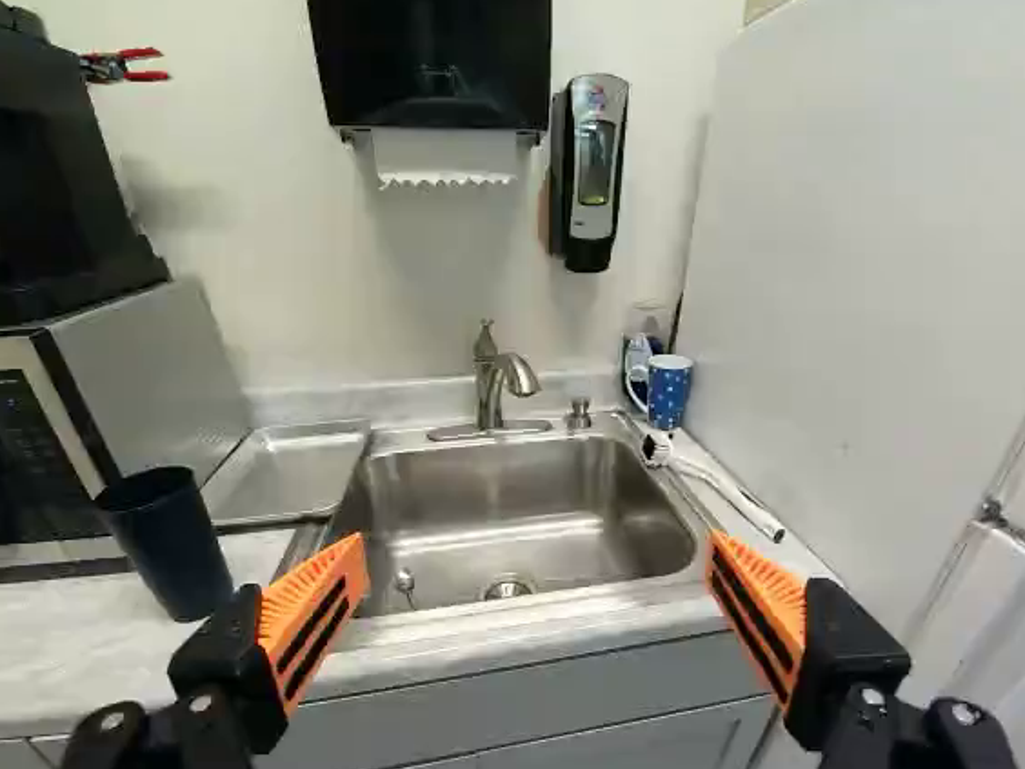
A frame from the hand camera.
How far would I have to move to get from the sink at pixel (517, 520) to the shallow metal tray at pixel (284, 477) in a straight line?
42.7 cm

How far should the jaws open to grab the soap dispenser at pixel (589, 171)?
11.8 cm

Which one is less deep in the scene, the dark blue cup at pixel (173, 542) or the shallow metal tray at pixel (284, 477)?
The dark blue cup

